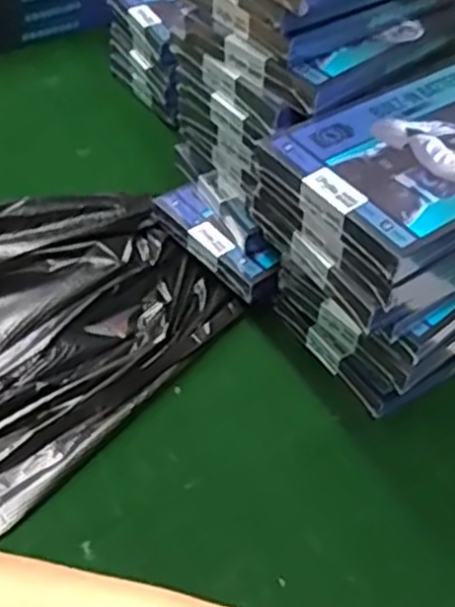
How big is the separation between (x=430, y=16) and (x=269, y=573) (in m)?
0.309

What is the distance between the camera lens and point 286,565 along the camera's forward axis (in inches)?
13.81

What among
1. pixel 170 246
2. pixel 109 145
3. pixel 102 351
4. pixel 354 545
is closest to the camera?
pixel 354 545

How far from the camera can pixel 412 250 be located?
12.44 inches

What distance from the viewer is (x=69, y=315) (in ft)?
1.428

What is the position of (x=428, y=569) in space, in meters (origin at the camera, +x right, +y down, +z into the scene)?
(0.097, 0.128, 0.353)

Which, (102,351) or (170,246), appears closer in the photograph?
(102,351)

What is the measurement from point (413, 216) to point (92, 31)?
0.456 meters

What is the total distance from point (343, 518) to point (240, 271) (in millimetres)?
161

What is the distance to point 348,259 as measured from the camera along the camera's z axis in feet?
1.120

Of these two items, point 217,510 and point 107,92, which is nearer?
point 217,510

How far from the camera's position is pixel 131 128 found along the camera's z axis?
1.986ft

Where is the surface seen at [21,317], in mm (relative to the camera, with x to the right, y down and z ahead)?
(-118, 8, 440)

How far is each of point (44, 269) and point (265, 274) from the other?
0.450 ft

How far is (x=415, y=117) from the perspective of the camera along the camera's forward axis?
378 mm

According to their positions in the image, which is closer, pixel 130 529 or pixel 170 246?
pixel 130 529

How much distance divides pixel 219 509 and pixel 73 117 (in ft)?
1.183

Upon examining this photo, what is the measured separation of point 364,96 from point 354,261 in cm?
9.9

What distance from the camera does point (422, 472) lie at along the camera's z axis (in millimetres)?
389

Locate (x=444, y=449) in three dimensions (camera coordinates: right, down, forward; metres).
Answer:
(0.118, 0.079, 0.399)

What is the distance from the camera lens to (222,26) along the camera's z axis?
0.400 meters

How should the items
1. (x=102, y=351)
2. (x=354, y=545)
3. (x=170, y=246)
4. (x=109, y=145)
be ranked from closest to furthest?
(x=354, y=545), (x=102, y=351), (x=170, y=246), (x=109, y=145)

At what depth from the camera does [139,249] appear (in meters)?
0.489
